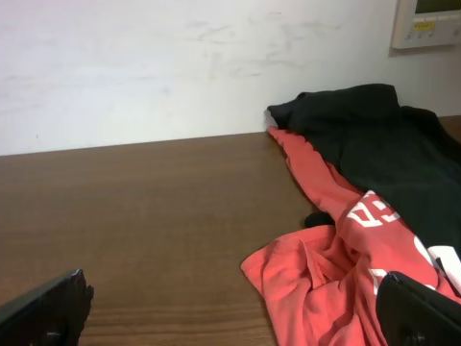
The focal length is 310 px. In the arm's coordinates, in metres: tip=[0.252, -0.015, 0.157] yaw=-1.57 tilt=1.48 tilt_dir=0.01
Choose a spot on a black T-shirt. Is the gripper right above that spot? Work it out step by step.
Black T-shirt: pixel (408, 153)
Where the gripper would land: below the image
Error right in the image ≈ 0.244 m
Error up in the image ≈ 0.347 m
Image right, in the arm's axes = (cos(yaw), sin(yaw)) = (cos(-1.57), sin(-1.57)) = (0.001, -1.000)
Image up, in the arm's axes = (-sin(yaw), cos(yaw)) = (1.000, 0.001)
Move = error right * image right + error up * image up = 0.244 * (0.001, -1.000) + 0.347 * (1.000, 0.001) = (0.347, -0.244) m
Goal = tip + move = (0.252, -0.015) + (0.347, -0.244) = (0.599, -0.259) m
Length of the move = sqrt(0.347^2 + (-0.244)^2) = 0.424 m
Lined up (within 0.02 m)? 0.424 >= 0.02, so no
